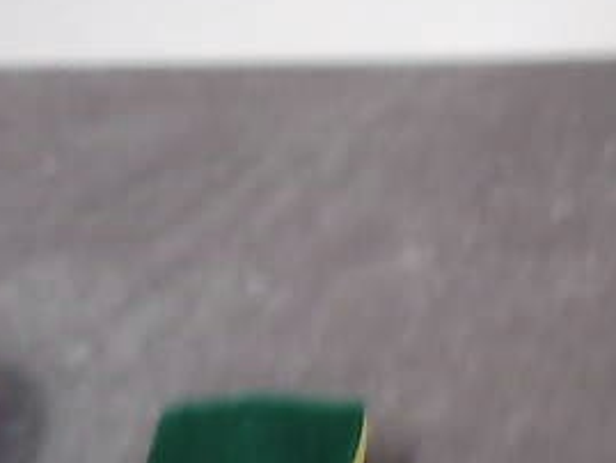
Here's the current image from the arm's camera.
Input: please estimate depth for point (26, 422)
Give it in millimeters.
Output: 417 mm.
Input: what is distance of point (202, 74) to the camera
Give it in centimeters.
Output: 84.9 cm.
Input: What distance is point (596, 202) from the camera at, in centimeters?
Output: 52.3 cm.
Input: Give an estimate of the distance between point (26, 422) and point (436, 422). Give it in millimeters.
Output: 161 mm.
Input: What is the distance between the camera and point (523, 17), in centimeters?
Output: 78.0 cm.
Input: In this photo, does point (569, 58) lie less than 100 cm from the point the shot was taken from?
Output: Yes.
